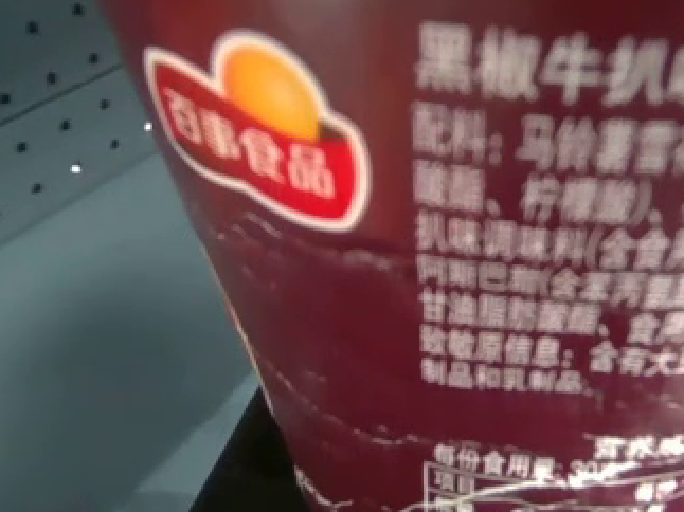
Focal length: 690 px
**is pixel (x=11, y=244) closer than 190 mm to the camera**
No.

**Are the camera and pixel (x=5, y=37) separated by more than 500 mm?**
No.

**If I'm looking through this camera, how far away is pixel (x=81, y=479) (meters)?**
0.259 m.

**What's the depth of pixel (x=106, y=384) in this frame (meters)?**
0.291 m.

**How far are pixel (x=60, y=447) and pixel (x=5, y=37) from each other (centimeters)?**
18.3 cm.

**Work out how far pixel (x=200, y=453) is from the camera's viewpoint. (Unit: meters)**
0.267 m.

